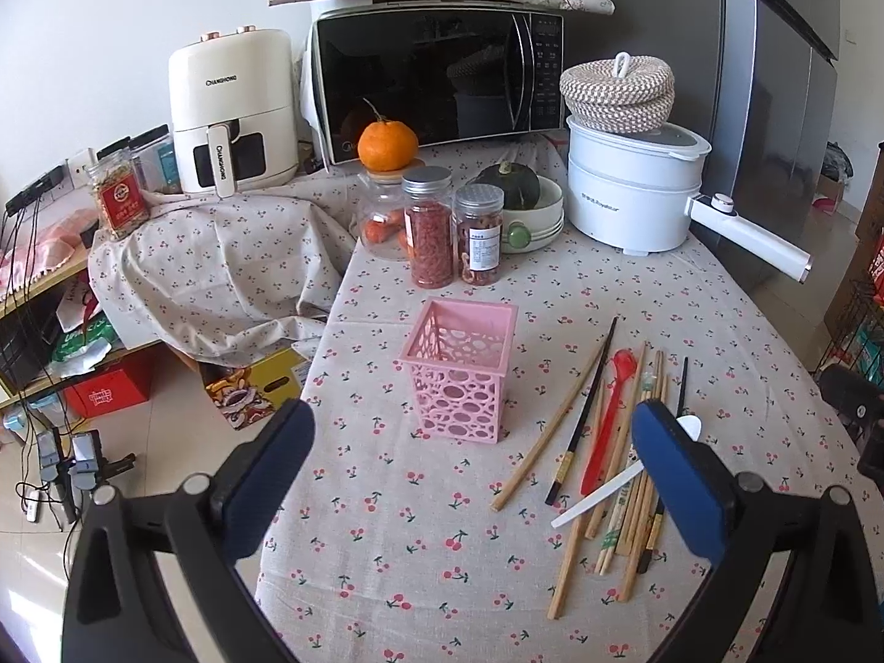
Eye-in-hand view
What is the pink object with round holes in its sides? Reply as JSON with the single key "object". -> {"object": "utensil holder"}
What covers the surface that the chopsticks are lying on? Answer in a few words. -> A cherry-patterned tablecloth
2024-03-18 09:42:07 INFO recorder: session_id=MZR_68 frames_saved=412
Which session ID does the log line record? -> The session ID in the log line is MZR_68.
From this photo, how wide is the pink perforated utensil holder seen at column 458, row 373, in cm? Number only. -> 7.7
Distance between the microwave seen at column 425, row 80 and the desk seen at column 389, row 525 please
In cm, please. Number only. -> 60.2
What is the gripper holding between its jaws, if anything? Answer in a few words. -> Nothing, the jaws are open
